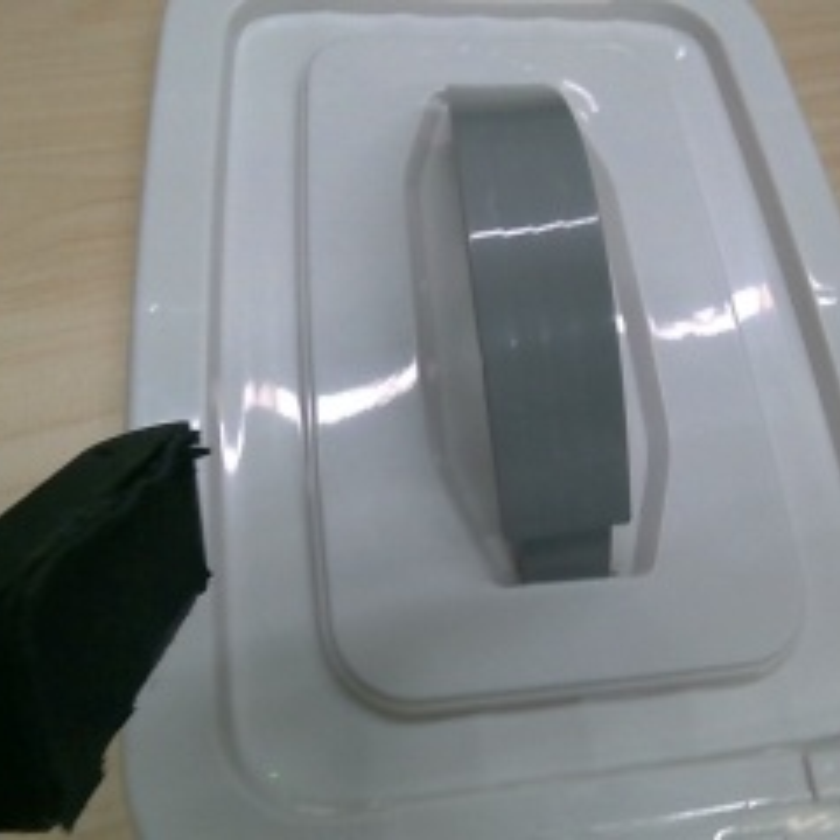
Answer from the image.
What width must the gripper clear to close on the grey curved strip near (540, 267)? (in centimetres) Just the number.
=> 2.4
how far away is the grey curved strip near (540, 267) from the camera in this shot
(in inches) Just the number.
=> 5.3
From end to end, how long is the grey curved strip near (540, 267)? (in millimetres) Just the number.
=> 101
